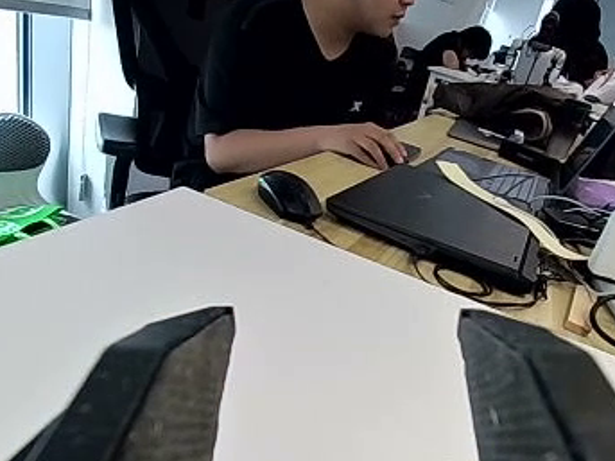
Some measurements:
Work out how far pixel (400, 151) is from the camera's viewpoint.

Maybe 1.025 m.

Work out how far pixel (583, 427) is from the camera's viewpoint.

Maybe 0.057 m.

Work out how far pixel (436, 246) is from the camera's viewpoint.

Maybe 0.638 m.

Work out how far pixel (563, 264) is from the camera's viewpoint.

Maybe 0.738 m.

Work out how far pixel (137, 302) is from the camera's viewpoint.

Maybe 0.407 m.

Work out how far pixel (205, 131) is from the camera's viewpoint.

Maybe 1.171 m.

